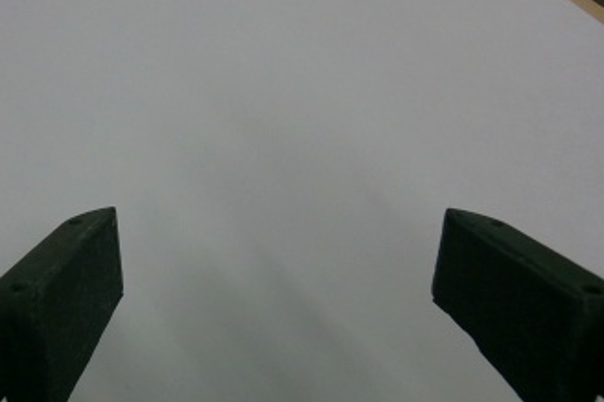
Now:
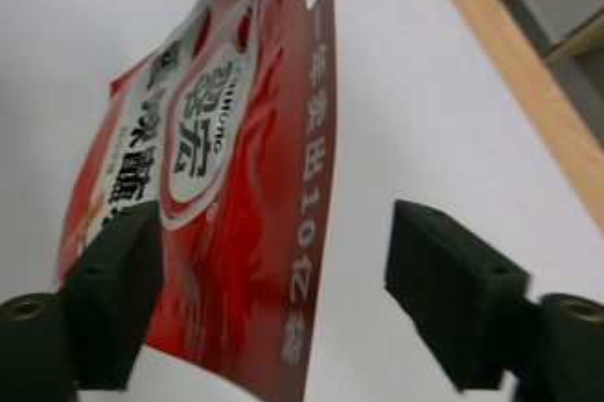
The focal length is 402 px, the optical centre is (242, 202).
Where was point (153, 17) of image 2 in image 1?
out of view
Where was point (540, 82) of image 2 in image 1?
out of view
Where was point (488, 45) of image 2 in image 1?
out of view
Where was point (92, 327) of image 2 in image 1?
on the gripper
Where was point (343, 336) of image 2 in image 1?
[315, 88]
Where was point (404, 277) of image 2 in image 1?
on the gripper
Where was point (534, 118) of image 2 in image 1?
out of view
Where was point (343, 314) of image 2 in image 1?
[305, 66]
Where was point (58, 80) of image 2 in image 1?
out of view
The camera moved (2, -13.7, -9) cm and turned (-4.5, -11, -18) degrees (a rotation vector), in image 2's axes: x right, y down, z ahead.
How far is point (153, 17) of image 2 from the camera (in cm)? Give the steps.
Same point in image 1: out of view, so can't triangulate
Depth ≈ 31.8 cm
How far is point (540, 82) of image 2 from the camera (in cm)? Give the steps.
Same point in image 1: out of view, so can't triangulate
Depth ≈ 40.3 cm
